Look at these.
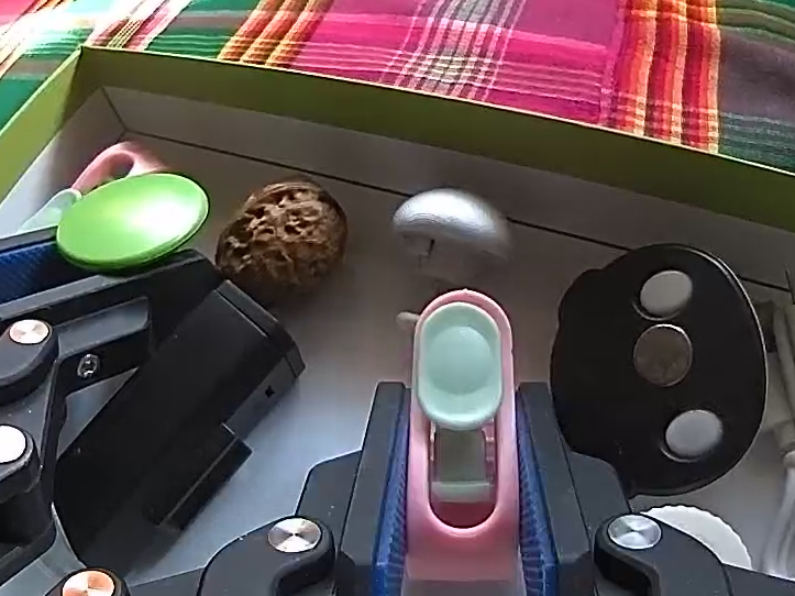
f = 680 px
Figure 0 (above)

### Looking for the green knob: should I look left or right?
Left.

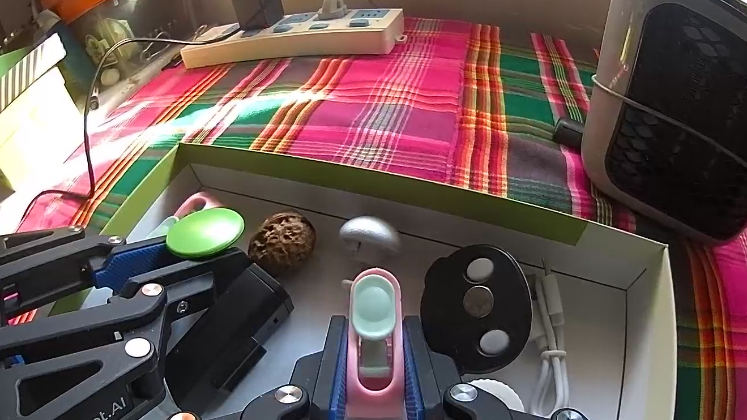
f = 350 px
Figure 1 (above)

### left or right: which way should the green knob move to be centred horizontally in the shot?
Right.

